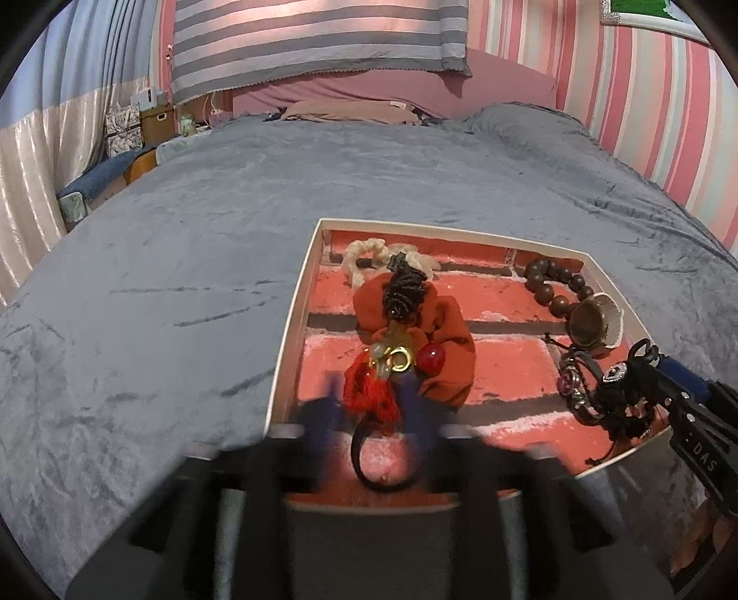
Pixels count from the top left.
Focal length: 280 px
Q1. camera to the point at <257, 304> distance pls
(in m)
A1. 0.220 m

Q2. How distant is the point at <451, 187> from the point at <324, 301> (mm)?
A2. 367 mm

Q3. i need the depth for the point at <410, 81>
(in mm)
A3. 1209 mm

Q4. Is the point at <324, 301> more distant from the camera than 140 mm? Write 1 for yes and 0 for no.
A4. 1

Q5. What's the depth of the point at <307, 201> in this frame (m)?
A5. 0.375 m

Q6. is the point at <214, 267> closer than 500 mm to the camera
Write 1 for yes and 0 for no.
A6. 1

